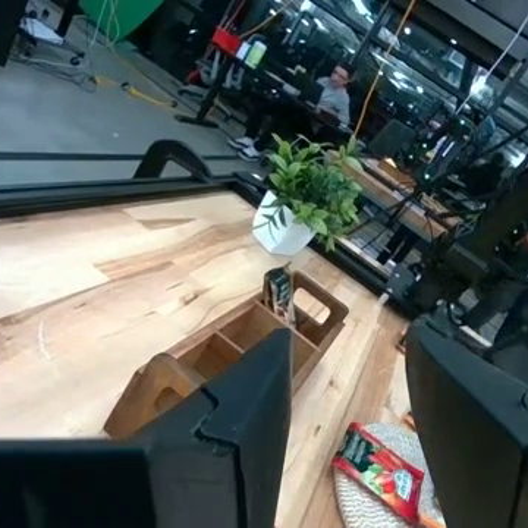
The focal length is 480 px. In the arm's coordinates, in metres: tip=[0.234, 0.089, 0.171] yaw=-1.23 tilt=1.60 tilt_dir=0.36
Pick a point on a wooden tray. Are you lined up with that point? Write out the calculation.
Wooden tray: pixel (204, 354)
Going straight down, the gripper lands: below the image
Error right in the image ~ -0.014 m
Error up in the image ~ 0.204 m
Image right, in the arm's axes = (cos(yaw), sin(yaw)) = (cos(-1.23), sin(-1.23)) = (0.334, -0.942)
Image up, in the arm's axes = (-sin(yaw), cos(yaw)) = (0.942, 0.334)
Move = error right * image right + error up * image up = -0.014 * (0.334, -0.942) + 0.204 * (0.942, 0.334) = (0.187, 0.081) m
Goal = tip + move = (0.234, 0.089) + (0.187, 0.081) = (0.421, 0.170) m
Length of the move = sqrt(0.187**2 + 0.081**2) = 0.204 m
Lined up (within 0.02 m)? 0.204 >= 0.02, so no
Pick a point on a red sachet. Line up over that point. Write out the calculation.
Red sachet: pixel (367, 461)
Going straight down, the gripper lands: below the image
Error right in the image ~ 0.138 m
Error up in the image ~ 0.208 m
Image right, in the arm's axes = (cos(yaw), sin(yaw)) = (cos(-1.23), sin(-1.23)) = (0.334, -0.942)
Image up, in the arm's axes = (-sin(yaw), cos(yaw)) = (0.942, 0.334)
Move = error right * image right + error up * image up = 0.138 * (0.334, -0.942) + 0.208 * (0.942, 0.334) = (0.242, -0.061) m
Goal = tip + move = (0.234, 0.089) + (0.242, -0.061) = (0.476, 0.028) m
Length of the move = sqrt(0.242**2 + (-0.061)**2) = 0.250 m
Lined up already (within 0.02 m)? 0.250 >= 0.02, so no
